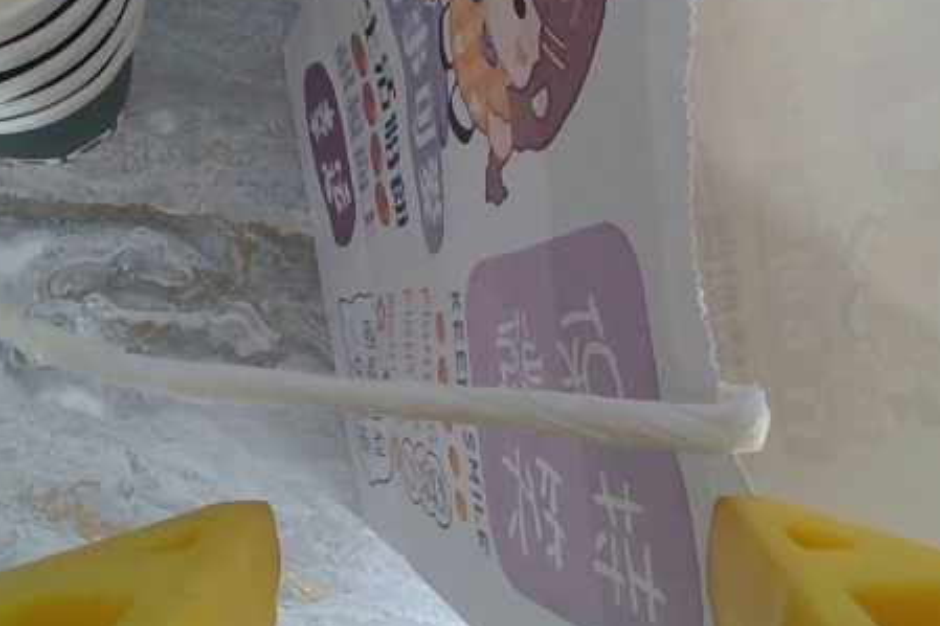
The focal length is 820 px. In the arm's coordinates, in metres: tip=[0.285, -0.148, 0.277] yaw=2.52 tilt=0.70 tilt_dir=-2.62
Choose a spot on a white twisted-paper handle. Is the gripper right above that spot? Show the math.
White twisted-paper handle: at (727, 426)
Spot straight below the gripper: (279, 434)
Gap right in the image ≈ 0.020 m
Gap up in the image ≈ 0.013 m
Image right, in the arm's axes = (cos(yaw), sin(yaw)) = (cos(2.52), sin(2.52)) = (-0.813, 0.582)
Image up, in the arm's axes = (-sin(yaw), cos(yaw)) = (-0.582, -0.813)
Move = gap right * image right + gap up * image up = 0.020 * (-0.813, 0.582) + 0.013 * (-0.582, -0.813) = (-0.024, 0.001) m
New position = tip + move = (0.285, -0.148) + (-0.024, 0.001) = (0.261, -0.147) m
Distance to move = sqrt((-0.024)^2 + 0.001^2) = 0.024 m
Lined up (within 0.02 m)? 0.024 >= 0.02, so no
